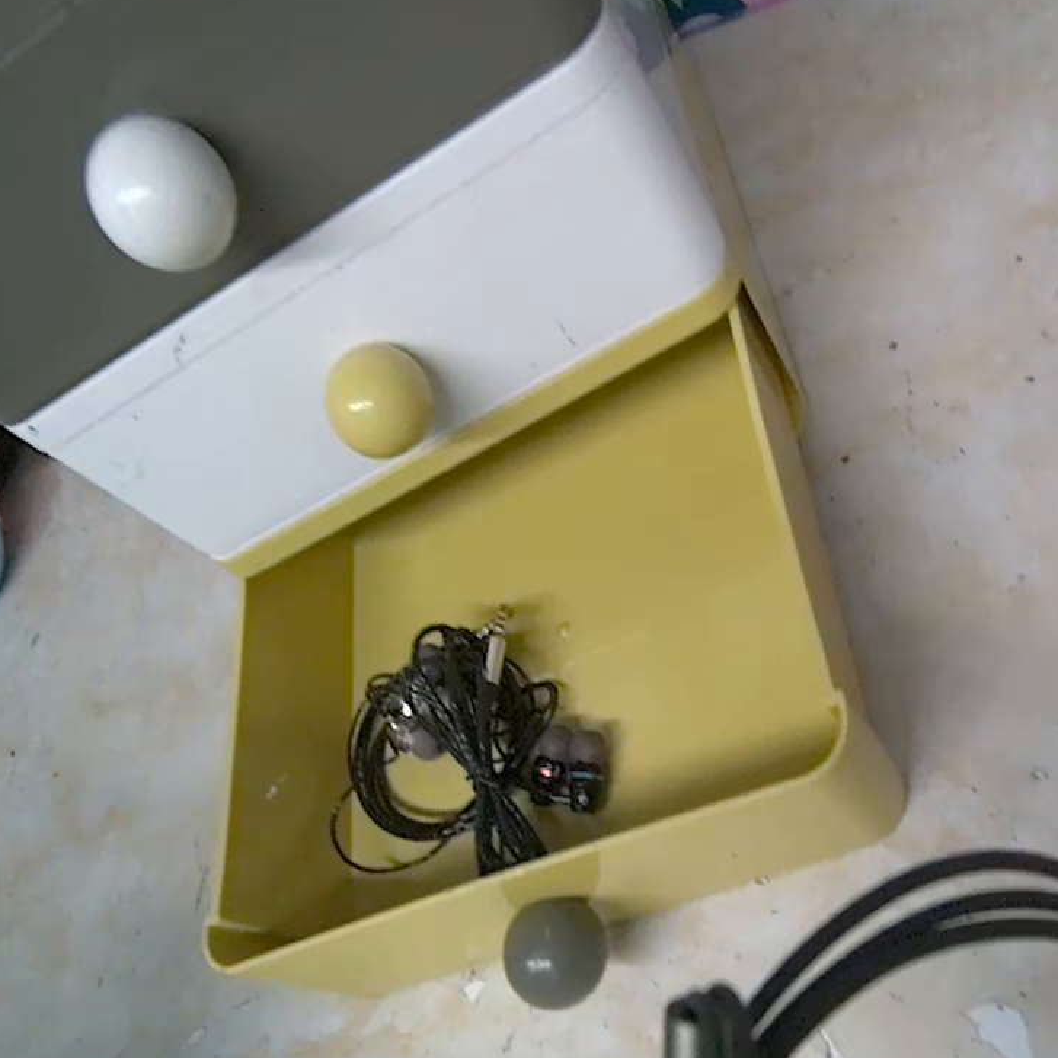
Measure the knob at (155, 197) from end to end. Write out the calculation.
Physical span ≈ 2.8 cm
Edges: (112, 241), (210, 144)
Span in the image = √((210 - 112)² + (241 - 144)²) = 138 px
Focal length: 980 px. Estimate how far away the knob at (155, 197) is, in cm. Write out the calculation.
Depth = focal length × physical span / span in the image = 980 × 2.8 / 138 = 19.9 cm
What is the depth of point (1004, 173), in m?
0.343
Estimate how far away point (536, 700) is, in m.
0.337
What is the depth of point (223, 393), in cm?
27.1
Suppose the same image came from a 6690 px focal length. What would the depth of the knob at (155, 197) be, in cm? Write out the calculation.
Depth = focal length × physical span / span in the image = 6690 × 2.8 / 138 = 135.7 cm
